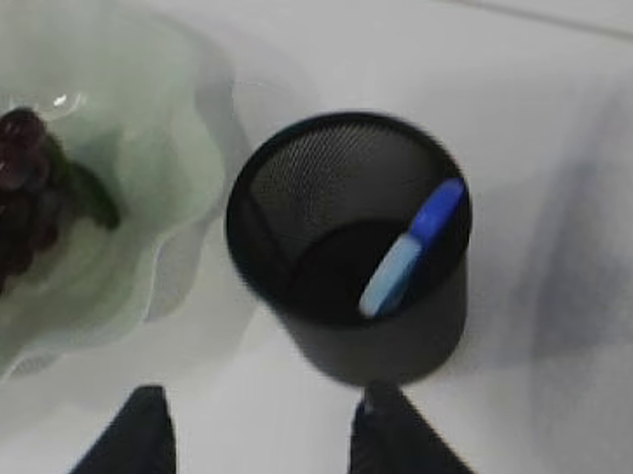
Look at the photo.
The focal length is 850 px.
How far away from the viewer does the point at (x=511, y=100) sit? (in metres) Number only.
0.405

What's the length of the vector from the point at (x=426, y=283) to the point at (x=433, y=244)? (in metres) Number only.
0.014

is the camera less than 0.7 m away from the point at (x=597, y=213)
yes

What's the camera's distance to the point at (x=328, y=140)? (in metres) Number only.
0.312

